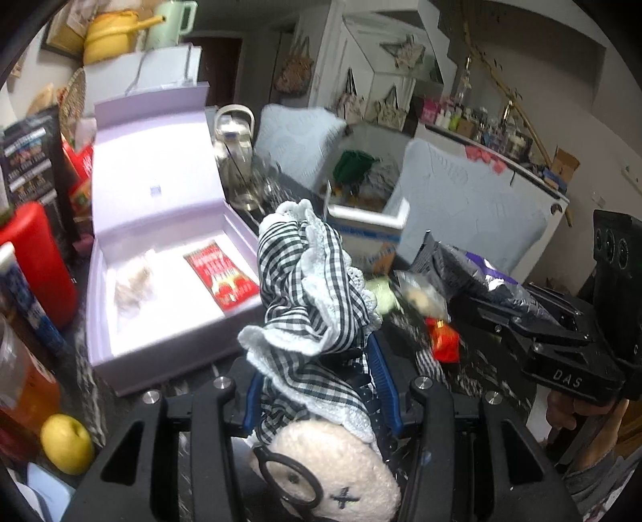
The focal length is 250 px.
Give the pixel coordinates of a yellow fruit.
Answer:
(66, 444)

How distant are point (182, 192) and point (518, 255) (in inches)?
27.77

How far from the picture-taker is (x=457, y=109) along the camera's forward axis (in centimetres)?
127.2

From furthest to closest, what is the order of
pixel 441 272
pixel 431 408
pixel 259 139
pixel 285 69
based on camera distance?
pixel 285 69
pixel 259 139
pixel 441 272
pixel 431 408

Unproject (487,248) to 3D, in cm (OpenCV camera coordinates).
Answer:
(41.4, -5.7, 50.4)

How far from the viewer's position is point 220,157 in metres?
0.468

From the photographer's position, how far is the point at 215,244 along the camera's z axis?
13.92 inches

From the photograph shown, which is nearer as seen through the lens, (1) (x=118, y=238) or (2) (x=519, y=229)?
(1) (x=118, y=238)

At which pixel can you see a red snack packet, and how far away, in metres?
(221, 275), 0.300 metres

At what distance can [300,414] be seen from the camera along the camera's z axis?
69mm

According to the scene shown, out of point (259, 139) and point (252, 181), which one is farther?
point (259, 139)

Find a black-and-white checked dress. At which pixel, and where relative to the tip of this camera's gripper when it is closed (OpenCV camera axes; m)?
[309,289], offset (-0.003, -0.029, -0.048)

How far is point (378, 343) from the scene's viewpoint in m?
0.100

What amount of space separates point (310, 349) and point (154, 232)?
352mm

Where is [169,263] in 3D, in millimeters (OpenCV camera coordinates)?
(-216, -11, 308)

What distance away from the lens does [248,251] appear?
328mm

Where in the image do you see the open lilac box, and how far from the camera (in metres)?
(161, 249), 0.326 metres

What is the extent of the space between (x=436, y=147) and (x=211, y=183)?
0.599 m

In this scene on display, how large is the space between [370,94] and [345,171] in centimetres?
86.1

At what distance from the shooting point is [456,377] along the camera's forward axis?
0.251 m

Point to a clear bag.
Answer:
(421, 297)

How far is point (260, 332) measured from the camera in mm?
77
